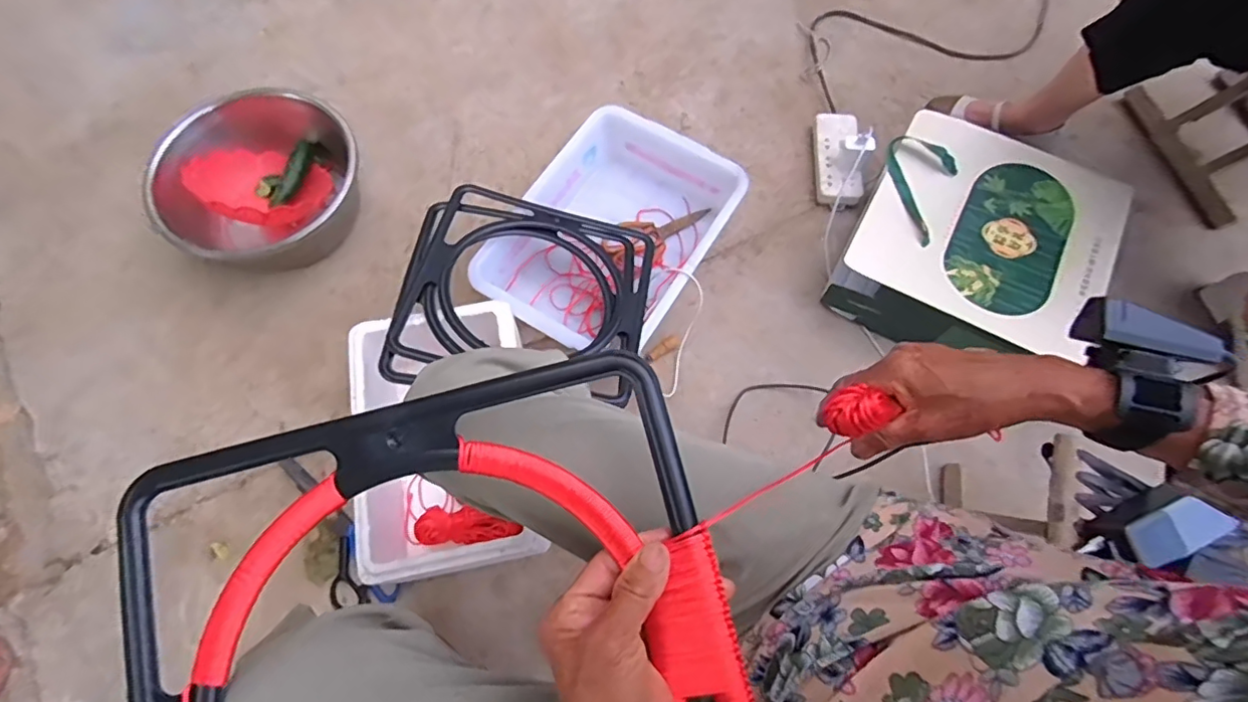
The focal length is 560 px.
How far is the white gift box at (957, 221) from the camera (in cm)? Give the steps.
Edges: (865, 205), (1105, 294)
True size: about 40.9 cm
Size in pixels = sqrt((1105 - 865)^2 + (294 - 205)^2) = 256 px
Distance from the camera = focal length * true size / size in pixels = 560 * 40.9 / 256 = 89.5 cm
